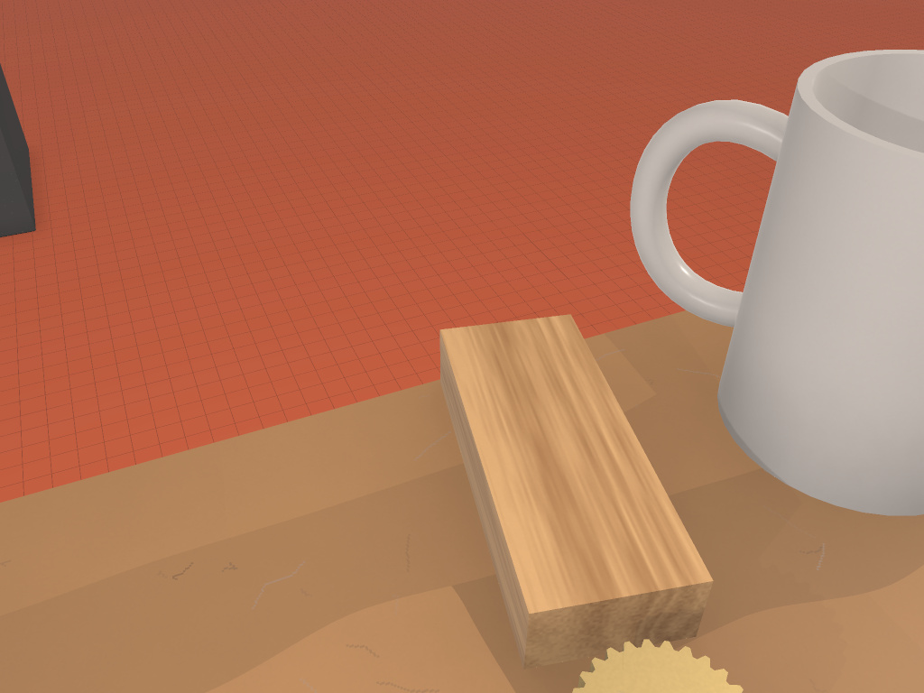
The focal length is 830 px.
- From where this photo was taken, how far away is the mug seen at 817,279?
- 17.9 cm
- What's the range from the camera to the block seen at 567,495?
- 17.9 cm
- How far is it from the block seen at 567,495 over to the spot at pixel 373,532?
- 4.8 cm
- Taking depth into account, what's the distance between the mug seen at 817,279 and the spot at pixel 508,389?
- 7.5 cm
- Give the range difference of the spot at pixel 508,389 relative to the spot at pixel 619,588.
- 4.6 cm
